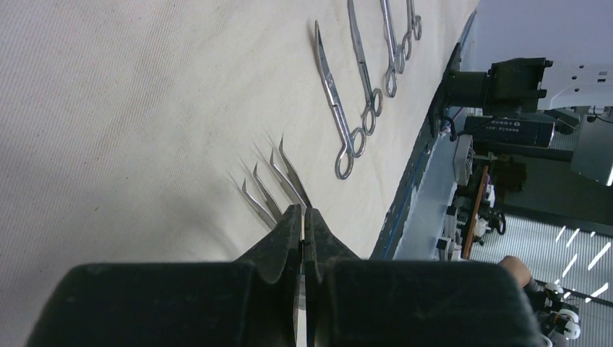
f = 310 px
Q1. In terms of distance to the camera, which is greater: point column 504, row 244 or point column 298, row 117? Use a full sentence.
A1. Ranking point column 504, row 244 and point column 298, row 117 by depth, the farther comes out as point column 504, row 244.

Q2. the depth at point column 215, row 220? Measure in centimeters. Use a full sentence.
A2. The camera sees point column 215, row 220 at a depth of 15.9 cm.

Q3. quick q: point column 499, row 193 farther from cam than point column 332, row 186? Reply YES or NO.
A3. YES

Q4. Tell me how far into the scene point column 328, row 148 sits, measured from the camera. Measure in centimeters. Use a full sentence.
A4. Along the camera's viewing axis, point column 328, row 148 is 24.7 cm out.

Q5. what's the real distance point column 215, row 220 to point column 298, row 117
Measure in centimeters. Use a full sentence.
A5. The direct distance between point column 215, row 220 and point column 298, row 117 works out to 8.7 cm.

